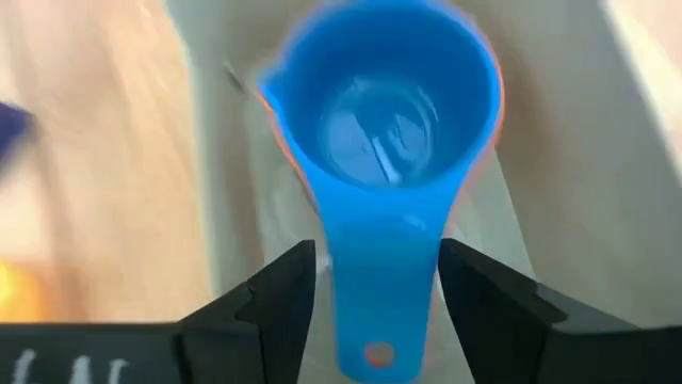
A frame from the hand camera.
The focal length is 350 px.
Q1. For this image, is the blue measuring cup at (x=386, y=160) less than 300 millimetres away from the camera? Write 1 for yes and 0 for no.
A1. 1

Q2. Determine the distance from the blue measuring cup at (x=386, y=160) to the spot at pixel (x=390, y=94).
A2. 27 millimetres

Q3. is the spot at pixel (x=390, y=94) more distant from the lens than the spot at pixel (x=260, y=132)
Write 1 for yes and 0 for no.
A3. 0

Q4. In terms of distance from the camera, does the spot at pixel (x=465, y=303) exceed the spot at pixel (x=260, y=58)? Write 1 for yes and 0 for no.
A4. 0

